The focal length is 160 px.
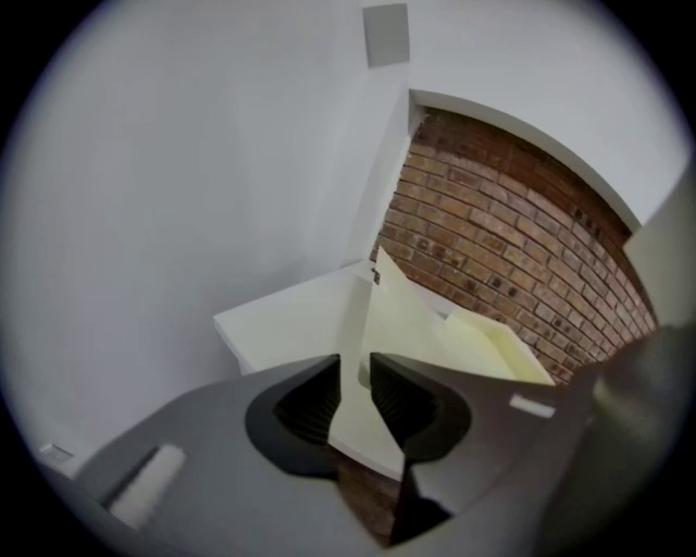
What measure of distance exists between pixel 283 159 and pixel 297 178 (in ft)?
0.216

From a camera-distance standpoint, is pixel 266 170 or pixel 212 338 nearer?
pixel 266 170

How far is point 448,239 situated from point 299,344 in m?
0.597

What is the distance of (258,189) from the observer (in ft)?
1.018

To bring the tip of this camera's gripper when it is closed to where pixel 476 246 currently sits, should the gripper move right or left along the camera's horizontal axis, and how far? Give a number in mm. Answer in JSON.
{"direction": "right", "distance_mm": 454}

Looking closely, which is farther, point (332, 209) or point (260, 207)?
point (332, 209)

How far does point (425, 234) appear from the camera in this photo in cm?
58.7

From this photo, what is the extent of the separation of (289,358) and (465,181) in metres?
0.729

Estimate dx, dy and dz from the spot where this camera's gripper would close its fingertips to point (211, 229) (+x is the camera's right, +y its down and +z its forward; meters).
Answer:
(-0.287, -0.147, 0.154)

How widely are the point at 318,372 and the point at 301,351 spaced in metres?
0.159

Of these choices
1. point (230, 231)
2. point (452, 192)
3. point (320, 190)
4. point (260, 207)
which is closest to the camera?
point (230, 231)

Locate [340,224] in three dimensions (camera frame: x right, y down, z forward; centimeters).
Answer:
(-3.2, -16.6, 51.8)

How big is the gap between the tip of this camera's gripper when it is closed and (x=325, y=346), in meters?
0.151

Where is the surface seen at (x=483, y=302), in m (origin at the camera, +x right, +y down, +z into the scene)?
(0.517, 0.107, 0.531)

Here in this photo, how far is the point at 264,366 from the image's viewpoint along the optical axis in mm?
178

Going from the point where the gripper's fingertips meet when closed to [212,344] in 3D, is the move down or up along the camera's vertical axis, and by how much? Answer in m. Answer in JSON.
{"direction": "down", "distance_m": 0.144}

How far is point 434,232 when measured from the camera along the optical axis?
57.0 cm

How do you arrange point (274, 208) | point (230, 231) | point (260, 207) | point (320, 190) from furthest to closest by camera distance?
point (320, 190) → point (274, 208) → point (260, 207) → point (230, 231)

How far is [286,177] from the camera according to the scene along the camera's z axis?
0.352 meters

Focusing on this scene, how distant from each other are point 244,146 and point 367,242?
50.2cm

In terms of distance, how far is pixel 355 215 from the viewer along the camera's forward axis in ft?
1.631

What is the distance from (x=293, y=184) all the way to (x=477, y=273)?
2.234 feet

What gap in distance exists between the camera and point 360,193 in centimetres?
47.0

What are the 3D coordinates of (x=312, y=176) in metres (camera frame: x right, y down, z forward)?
(-0.106, -0.278, 0.412)

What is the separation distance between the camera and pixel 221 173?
229mm

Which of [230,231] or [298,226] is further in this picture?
[298,226]

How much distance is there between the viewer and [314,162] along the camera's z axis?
39.3 cm
